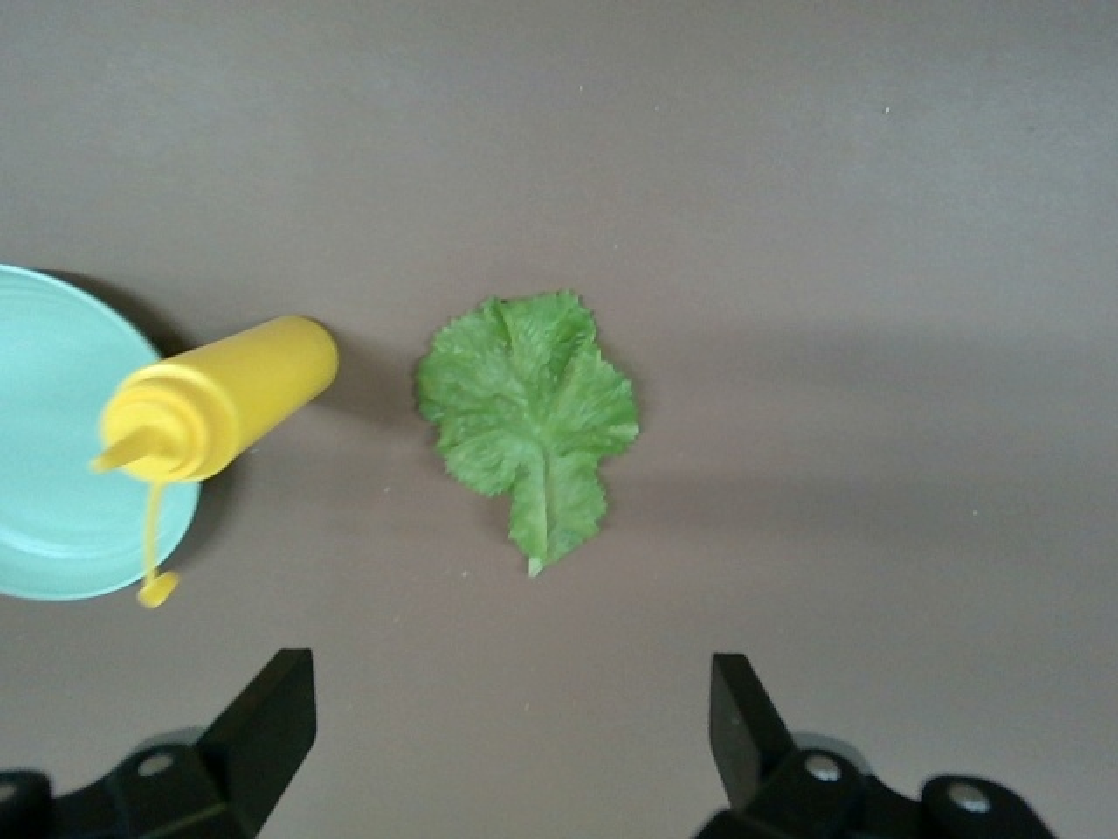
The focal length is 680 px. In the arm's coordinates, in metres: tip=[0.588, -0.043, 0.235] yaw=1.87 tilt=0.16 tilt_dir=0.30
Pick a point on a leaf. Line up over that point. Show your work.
Leaf: pixel (517, 388)
Going straight down, the gripper lands at: (539, 419)
Error right in the image ≈ -0.012 m
Error up in the image ≈ 0.017 m
Image right, in the arm's axes = (cos(yaw), sin(yaw)) = (cos(1.87), sin(1.87)) = (-0.295, 0.956)
Image up, in the arm's axes = (-sin(yaw), cos(yaw)) = (-0.956, -0.295)
Move = error right × image right + error up × image up = -0.012 × (-0.295, 0.956) + 0.017 × (-0.956, -0.295) = (-0.013, -0.016) m
New position = tip + move = (0.588, -0.043) + (-0.013, -0.016) = (0.575, -0.059) m
Distance to move = √((-0.013)² + (-0.016)²) = 0.021 m
Lined up before moving (within 0.02 m)? 0.021 ≥ 0.02, so no
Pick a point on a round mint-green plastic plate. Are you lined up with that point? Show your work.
Round mint-green plastic plate: pixel (72, 523)
Going straight down, the gripper lands at: (539, 419)
Error right in the image ≈ -0.288 m
Error up in the image ≈ -0.066 m
Image right, in the arm's axes = (cos(yaw), sin(yaw)) = (cos(1.87), sin(1.87)) = (-0.295, 0.956)
Image up, in the arm's axes = (-sin(yaw), cos(yaw)) = (-0.956, -0.295)
Move = error right × image right + error up × image up = -0.288 × (-0.295, 0.956) + (-0.066) × (-0.956, -0.295) = (0.148, -0.256) m
New position = tip + move = (0.588, -0.043) + (0.148, -0.256) = (0.736, -0.299) m
Distance to move = √(0.148² + (-0.256)²) = 0.296 m
Lined up (within 0.02 m)? 0.296 ≥ 0.02, so no
